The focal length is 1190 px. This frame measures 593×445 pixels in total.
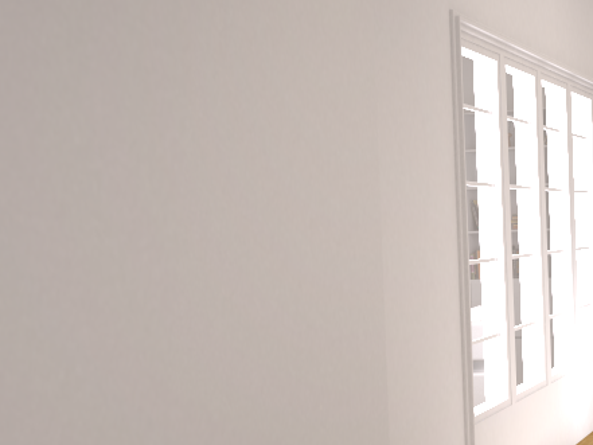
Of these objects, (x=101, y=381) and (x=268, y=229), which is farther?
(x=268, y=229)

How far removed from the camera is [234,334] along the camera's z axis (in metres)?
3.36

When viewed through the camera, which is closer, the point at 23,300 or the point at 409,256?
the point at 23,300

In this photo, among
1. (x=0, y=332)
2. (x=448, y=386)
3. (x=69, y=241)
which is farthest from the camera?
(x=448, y=386)

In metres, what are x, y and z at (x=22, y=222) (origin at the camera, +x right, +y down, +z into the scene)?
(-0.58, 0.00, 2.57)

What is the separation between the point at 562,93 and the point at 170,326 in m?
5.39

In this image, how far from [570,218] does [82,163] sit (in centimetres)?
564

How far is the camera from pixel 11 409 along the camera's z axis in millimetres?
2508

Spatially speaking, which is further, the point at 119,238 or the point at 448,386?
the point at 448,386

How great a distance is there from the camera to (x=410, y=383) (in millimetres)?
5085

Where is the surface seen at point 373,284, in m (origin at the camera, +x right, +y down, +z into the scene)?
(0.28, 0.22, 4.28)

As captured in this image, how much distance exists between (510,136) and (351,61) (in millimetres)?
2811

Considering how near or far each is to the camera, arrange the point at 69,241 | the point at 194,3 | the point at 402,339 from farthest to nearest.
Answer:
the point at 402,339 → the point at 194,3 → the point at 69,241

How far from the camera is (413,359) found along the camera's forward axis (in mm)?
5129

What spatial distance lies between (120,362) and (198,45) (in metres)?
0.91

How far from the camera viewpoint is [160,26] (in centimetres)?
309

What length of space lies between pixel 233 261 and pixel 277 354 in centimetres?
38

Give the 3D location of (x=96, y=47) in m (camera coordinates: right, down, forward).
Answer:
(-0.46, -0.41, 2.84)

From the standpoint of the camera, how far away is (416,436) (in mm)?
5121

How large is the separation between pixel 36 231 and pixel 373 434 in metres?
1.96

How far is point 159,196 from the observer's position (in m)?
3.05

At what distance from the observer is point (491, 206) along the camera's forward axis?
21.1ft

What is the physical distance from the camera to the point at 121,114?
2.92 meters
